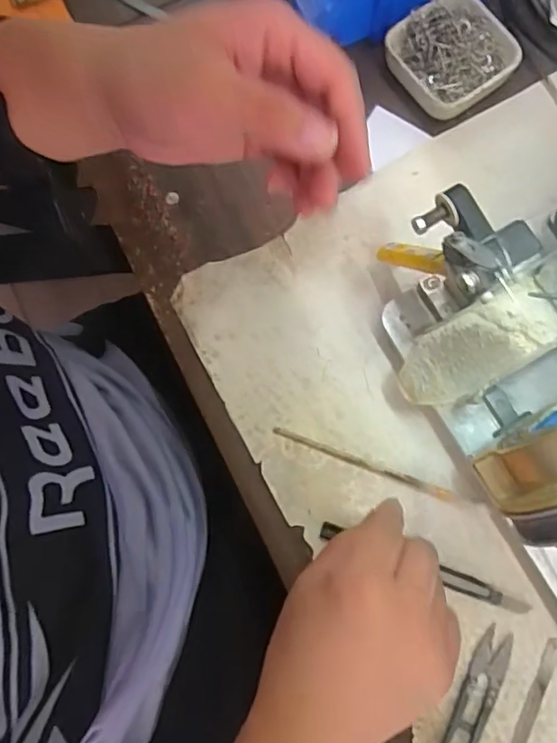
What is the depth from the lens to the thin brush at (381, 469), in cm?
41.2
